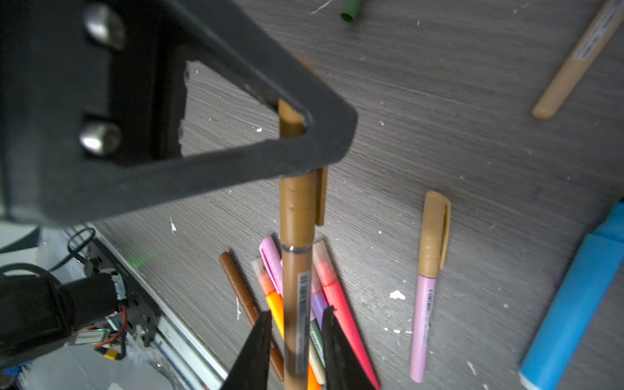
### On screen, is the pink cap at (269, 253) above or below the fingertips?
In the camera image, the pink cap at (269, 253) is above the fingertips.

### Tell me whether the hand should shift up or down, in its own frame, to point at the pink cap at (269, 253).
In gripper coordinates, pointing straight at the pink cap at (269, 253) requires the gripper to move down.

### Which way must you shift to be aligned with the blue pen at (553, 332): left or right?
Confirmed: right.

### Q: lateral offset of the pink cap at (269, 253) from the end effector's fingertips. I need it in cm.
2.7 cm left, roughly.

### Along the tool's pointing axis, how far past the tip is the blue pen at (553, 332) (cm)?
About 2.0 cm, forward only.

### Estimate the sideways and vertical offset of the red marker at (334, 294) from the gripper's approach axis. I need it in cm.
It's 3.3 cm right and 6.7 cm down in the gripper's frame.

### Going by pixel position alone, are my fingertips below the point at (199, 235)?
Yes.

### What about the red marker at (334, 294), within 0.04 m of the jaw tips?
No.

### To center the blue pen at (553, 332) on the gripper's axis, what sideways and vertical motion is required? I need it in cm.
The alignment correction needed for the blue pen at (553, 332) in the gripper's own frame is 15.6 cm right and 4.0 cm down.

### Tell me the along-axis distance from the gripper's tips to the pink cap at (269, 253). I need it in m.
Looks like 0.108 m.

